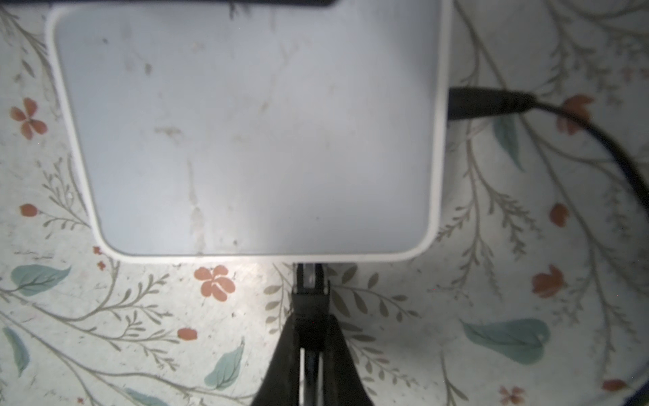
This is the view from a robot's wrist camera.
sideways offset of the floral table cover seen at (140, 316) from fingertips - left 76 millimeters
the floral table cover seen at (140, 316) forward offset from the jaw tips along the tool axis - 9 millimeters
